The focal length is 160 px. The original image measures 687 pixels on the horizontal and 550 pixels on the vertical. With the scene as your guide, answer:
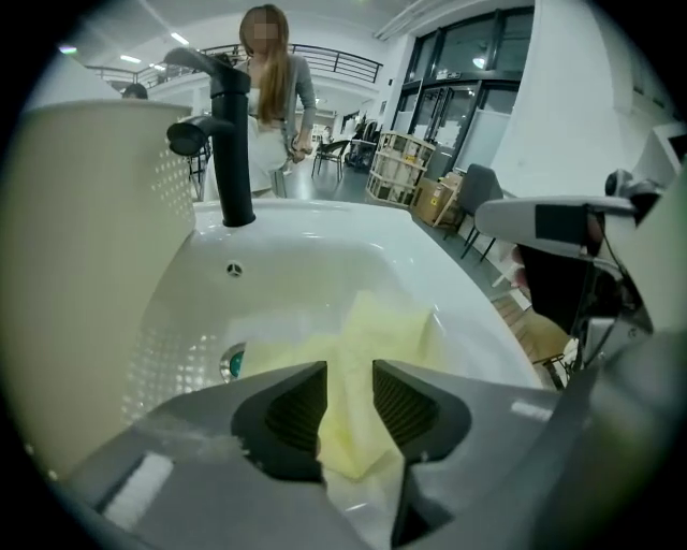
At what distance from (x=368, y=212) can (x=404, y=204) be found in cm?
220.5

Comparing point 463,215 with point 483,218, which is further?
point 463,215

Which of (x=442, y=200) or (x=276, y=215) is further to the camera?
(x=442, y=200)

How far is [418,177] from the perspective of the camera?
1844 millimetres

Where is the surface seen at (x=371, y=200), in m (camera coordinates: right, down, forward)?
(0.302, -1.070, 2.003)

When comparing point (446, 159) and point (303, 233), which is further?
point (446, 159)

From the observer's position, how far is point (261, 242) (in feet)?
0.580

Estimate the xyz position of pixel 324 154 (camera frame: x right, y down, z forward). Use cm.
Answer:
(-37.9, -197.7, 213.1)

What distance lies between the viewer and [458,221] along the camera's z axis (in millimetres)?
1805

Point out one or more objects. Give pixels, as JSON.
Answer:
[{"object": "faucet", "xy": [225, 129]}, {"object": "basket wall", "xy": [75, 235]}, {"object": "yellow towel", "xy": [376, 345]}, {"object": "drain", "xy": [231, 364]}]

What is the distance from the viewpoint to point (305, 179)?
87.63 inches

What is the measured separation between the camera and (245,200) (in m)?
0.165

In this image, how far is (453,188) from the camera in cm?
159.2

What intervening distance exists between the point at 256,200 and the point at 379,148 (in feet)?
7.968

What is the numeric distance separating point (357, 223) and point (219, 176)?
0.189m

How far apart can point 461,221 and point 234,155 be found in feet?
8.000

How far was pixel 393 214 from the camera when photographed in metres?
0.285

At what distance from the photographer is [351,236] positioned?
0.695ft
